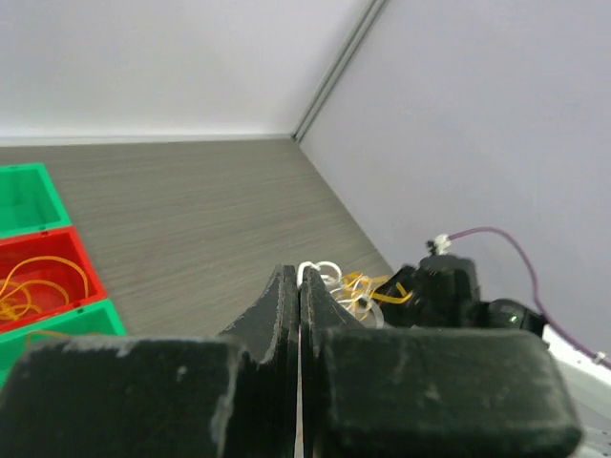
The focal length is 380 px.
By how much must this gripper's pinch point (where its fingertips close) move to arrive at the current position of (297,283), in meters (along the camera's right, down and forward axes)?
(0.000, -0.001, -0.026)

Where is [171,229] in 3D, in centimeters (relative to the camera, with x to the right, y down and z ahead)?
(-24.4, -0.3, 67.6)

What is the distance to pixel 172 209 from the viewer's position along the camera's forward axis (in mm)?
706

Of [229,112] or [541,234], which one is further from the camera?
[229,112]

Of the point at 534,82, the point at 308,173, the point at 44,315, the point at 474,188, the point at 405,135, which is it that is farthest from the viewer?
the point at 308,173

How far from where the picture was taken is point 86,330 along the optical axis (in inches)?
18.33

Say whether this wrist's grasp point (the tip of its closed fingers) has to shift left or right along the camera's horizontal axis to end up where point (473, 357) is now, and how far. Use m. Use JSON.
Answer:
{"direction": "right", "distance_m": 0.018}

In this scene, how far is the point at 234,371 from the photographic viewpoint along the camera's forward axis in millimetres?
34

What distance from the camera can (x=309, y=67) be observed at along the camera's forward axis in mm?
934

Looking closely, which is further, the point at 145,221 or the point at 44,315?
the point at 145,221

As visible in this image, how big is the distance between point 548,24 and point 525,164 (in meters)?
0.247

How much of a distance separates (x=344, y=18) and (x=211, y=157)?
44.8 centimetres

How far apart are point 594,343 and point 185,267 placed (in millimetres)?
766

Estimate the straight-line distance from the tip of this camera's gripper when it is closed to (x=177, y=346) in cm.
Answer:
11.6

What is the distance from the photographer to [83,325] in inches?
17.89

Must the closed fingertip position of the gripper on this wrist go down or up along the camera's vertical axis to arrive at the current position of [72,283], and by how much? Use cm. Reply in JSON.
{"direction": "down", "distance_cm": 5.4}

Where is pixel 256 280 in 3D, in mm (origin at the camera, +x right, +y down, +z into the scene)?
(-93, 91, 698)

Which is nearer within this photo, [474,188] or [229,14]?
[229,14]

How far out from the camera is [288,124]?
1069mm

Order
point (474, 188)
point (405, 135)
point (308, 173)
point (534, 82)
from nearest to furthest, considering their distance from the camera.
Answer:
point (534, 82) → point (474, 188) → point (405, 135) → point (308, 173)

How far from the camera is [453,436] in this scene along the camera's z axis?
29mm

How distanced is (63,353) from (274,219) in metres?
0.794

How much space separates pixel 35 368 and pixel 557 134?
2.722 ft

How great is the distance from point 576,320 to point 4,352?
90.3cm

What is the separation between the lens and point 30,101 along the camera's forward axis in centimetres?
62.3

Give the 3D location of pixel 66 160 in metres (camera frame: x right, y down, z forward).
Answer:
(-0.427, -0.125, 0.660)

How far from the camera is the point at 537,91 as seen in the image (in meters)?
0.688
